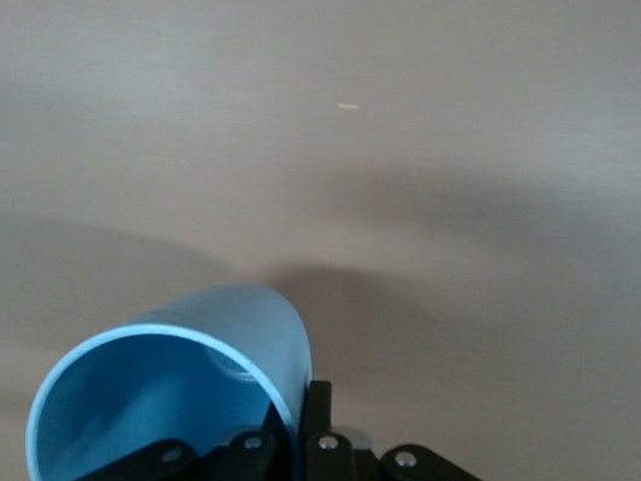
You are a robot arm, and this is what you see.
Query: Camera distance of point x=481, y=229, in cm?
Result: about 26.5 centimetres
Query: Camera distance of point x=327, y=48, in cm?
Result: about 24.7 centimetres
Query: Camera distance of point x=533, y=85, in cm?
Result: about 24.8 centimetres
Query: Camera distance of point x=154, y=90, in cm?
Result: about 25.3 centimetres
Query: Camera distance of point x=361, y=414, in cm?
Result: about 28.9 centimetres
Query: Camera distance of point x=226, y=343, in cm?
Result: about 12.2 centimetres
